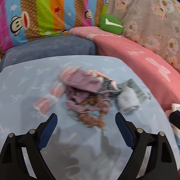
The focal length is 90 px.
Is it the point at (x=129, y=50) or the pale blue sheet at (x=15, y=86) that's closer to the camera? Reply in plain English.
Closer: the pale blue sheet at (x=15, y=86)
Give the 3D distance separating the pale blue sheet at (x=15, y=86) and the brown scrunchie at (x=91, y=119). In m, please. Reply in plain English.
Close to 0.266 metres.
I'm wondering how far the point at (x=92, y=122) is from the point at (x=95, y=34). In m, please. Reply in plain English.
approx 0.705 metres
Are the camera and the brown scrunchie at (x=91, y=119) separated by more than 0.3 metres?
No
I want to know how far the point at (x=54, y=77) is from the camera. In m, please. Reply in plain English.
I'd estimate 0.254 metres.
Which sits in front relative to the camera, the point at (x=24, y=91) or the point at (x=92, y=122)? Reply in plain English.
Should be the point at (x=92, y=122).
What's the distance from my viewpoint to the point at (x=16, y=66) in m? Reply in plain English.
About 0.279 metres.
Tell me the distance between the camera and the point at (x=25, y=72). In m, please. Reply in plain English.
The point at (x=25, y=72) sits about 0.256 metres away.
